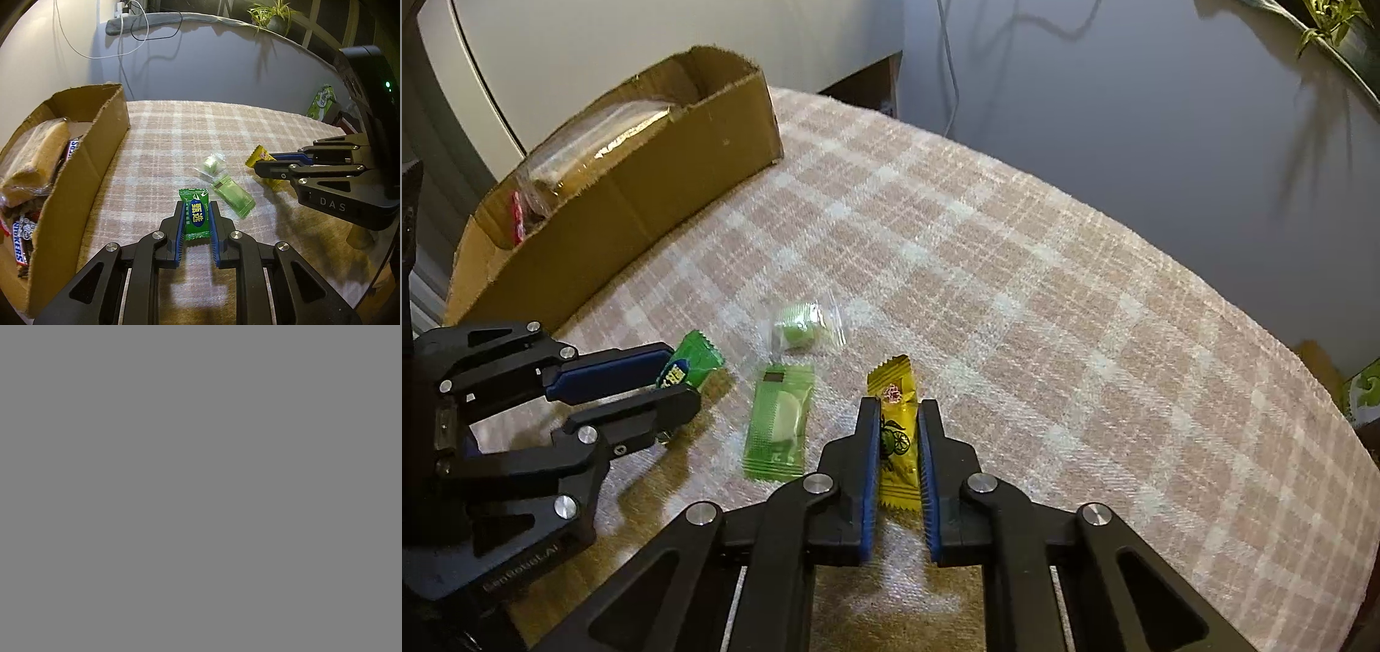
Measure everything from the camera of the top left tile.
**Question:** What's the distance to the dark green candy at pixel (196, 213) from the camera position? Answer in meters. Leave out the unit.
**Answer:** 0.118

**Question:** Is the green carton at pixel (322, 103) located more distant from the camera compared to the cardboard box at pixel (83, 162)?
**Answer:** Yep

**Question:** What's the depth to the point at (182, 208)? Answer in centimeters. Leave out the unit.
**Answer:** 10.7

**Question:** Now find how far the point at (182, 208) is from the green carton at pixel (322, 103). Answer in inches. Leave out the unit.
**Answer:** 37.9

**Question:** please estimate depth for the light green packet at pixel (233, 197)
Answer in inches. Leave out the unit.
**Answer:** 5.8

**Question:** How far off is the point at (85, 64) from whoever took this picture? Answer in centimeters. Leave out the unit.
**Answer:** 34.5

